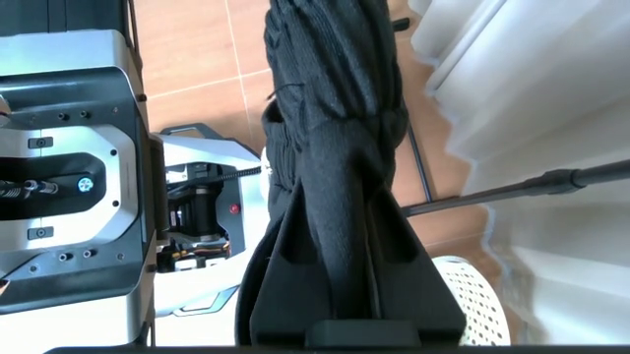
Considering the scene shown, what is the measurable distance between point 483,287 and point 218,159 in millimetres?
908

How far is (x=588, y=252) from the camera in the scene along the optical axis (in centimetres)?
72.7

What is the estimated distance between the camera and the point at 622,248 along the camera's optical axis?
64.8 cm

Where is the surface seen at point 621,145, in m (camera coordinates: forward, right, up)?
(0.575, 0.571, 0.065)

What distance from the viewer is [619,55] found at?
1.938 ft

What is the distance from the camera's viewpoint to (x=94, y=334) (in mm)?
346

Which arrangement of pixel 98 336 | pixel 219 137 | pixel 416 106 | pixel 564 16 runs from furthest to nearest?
pixel 416 106 > pixel 219 137 > pixel 564 16 > pixel 98 336

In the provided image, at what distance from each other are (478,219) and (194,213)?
1085 millimetres

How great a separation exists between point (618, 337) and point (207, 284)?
107.1cm

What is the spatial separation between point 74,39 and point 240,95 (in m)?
0.969

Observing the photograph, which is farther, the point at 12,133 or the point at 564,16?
the point at 564,16

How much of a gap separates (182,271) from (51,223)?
2.309ft

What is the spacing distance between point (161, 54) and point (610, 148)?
1.526m

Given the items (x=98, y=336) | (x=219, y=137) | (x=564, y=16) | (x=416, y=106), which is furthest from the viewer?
(x=416, y=106)

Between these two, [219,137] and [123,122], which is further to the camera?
[219,137]

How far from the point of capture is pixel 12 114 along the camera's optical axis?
1.270 feet

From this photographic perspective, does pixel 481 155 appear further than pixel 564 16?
Yes

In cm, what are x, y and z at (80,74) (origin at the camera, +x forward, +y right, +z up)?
(38.5, -29.0, 13.2)

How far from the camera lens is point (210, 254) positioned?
1.057 m

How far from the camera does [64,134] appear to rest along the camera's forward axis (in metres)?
0.379

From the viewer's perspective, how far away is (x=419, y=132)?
131.7 cm

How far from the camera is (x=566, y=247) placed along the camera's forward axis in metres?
0.801

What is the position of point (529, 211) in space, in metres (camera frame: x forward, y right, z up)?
(1.015, 0.700, -0.104)
